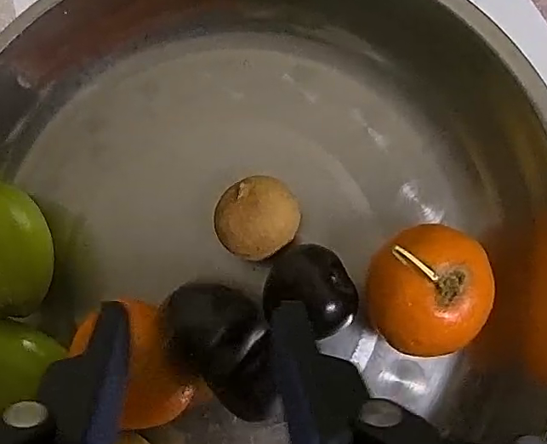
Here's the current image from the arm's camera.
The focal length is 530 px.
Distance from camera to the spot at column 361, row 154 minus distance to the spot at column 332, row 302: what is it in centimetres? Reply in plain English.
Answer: The spot at column 361, row 154 sits 2.7 centimetres further back.
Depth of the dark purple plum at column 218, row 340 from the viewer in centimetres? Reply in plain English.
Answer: About 11.9 centimetres.
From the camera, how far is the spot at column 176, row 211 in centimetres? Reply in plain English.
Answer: 18.0 centimetres.
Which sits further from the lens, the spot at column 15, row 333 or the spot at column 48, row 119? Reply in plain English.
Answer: The spot at column 48, row 119 is the more distant one.
